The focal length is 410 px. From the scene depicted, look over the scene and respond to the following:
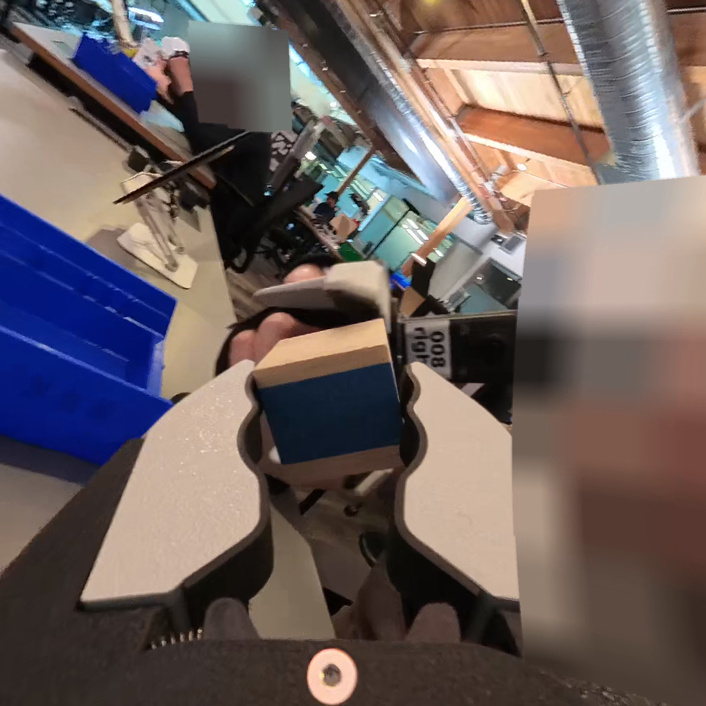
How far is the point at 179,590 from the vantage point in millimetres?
57

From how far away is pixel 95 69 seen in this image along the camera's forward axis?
1.627 meters

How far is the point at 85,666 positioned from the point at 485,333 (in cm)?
24.4

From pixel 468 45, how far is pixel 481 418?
5822 mm

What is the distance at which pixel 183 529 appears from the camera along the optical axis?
2.65 inches

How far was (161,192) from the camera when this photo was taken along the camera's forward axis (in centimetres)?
141.5

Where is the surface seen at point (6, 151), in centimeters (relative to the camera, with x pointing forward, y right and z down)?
(80.1, -66.8, -37.8)

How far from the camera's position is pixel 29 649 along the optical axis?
0.161ft

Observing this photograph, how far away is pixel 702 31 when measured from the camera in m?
2.751

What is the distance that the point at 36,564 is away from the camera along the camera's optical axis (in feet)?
0.197

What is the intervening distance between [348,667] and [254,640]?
0.013 m

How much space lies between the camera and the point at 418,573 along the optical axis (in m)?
0.068

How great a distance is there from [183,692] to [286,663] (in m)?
0.012

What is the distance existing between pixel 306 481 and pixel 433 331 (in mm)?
173

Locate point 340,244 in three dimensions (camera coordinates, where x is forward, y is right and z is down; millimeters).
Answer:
(5098, -158, -1254)

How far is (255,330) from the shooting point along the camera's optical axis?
0.219 metres

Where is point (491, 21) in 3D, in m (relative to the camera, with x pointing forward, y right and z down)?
(4.553, 1.388, -3.290)
